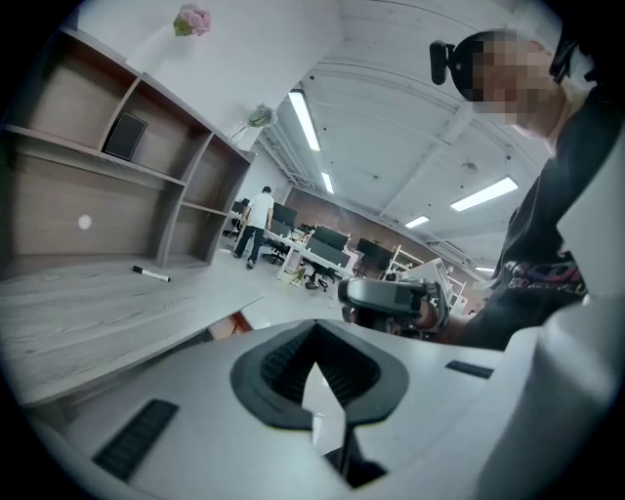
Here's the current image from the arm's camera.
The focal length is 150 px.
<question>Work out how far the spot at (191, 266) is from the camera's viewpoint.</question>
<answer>0.6 m</answer>
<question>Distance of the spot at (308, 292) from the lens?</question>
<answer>2.8 m</answer>
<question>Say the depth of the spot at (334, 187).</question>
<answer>4.6 m</answer>
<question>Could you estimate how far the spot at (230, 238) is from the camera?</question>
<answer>3.8 m</answer>
